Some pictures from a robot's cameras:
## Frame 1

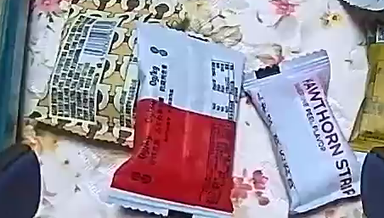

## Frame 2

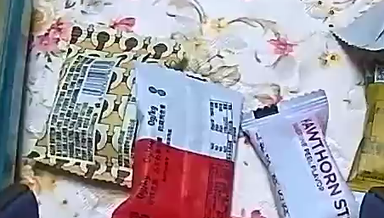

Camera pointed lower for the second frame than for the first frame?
no
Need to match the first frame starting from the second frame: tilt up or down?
down
